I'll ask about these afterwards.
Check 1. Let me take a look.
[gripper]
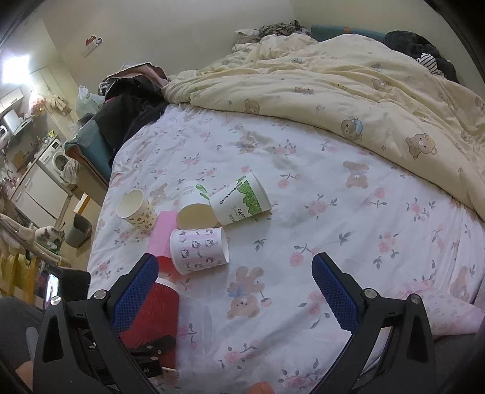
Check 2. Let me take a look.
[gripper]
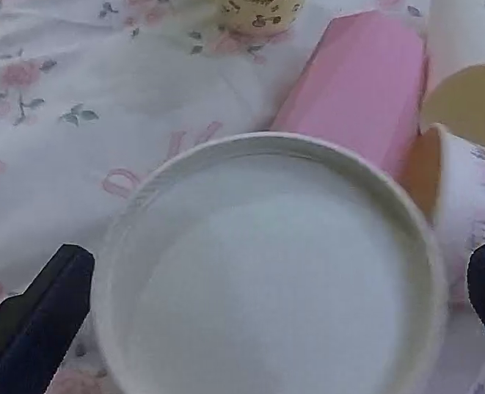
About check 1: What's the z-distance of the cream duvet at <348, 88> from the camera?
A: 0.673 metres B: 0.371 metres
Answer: B
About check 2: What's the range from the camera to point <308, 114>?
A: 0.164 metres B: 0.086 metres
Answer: A
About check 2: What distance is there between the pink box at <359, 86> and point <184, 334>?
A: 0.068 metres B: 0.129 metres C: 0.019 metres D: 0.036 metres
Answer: B
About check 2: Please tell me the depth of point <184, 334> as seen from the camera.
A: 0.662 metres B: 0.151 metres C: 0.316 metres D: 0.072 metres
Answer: D
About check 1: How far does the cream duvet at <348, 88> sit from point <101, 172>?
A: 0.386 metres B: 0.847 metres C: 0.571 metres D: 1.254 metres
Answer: B
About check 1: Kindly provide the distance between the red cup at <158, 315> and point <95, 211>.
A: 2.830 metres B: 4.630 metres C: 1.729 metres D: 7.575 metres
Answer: C
